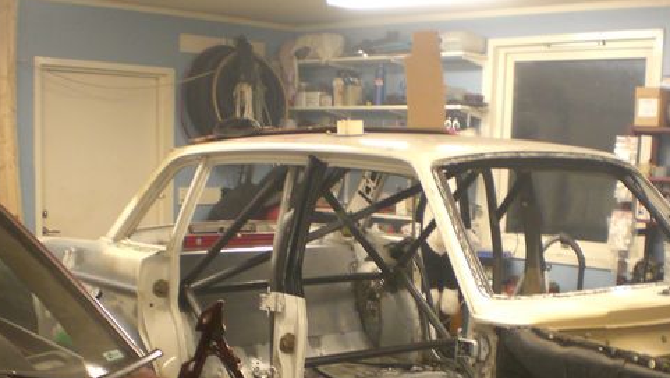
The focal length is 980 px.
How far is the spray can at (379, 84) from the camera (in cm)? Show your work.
Edge pixels: (380, 65), (379, 104)
Real span ~ 27.0 cm
Span in pixels = sqrt((380 - 379)**2 + (104 - 65)**2) = 39 px
Distance = focal length * real span / span in pixels = 980 * 27.0 / 39 = 678.5 cm
